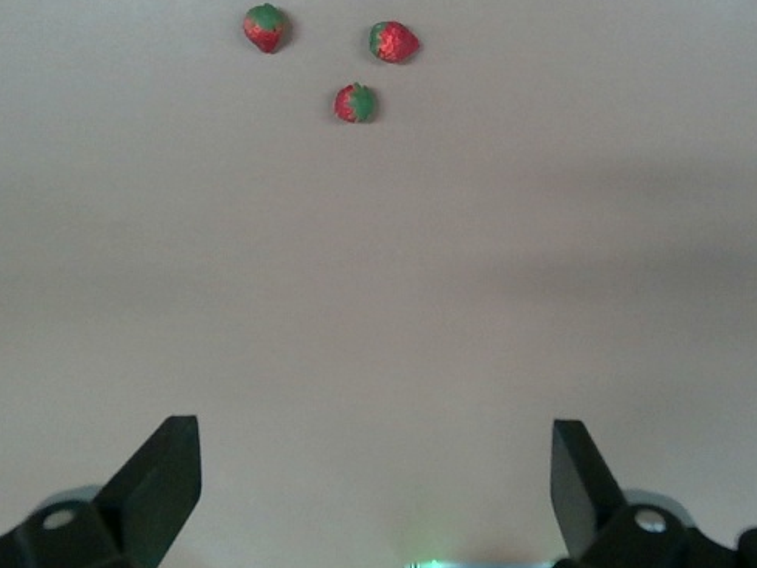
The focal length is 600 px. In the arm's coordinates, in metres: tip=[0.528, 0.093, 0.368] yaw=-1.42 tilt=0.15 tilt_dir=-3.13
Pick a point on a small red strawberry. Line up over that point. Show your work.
Small red strawberry: pixel (265, 25)
Going straight down, the gripper lands at: (413, 171)
Gap right in the image ≈ -0.113 m
Gap up in the image ≈ 0.123 m
Image right, in the arm's axes = (cos(yaw), sin(yaw)) = (cos(-1.42), sin(-1.42)) = (0.150, -0.989)
Image up, in the arm's axes = (-sin(yaw), cos(yaw)) = (0.989, 0.150)
Move = gap right · image right + gap up · image up = -0.113 · (0.150, -0.989) + 0.123 · (0.989, 0.150) = (0.105, 0.130) m
New position = tip + move = (0.528, 0.093) + (0.105, 0.130) = (0.633, 0.223) m
Distance to move = √(0.105² + 0.130²) = 0.167 m
Lined up before moving (within 0.02 m)? 0.167 ≥ 0.02, so no
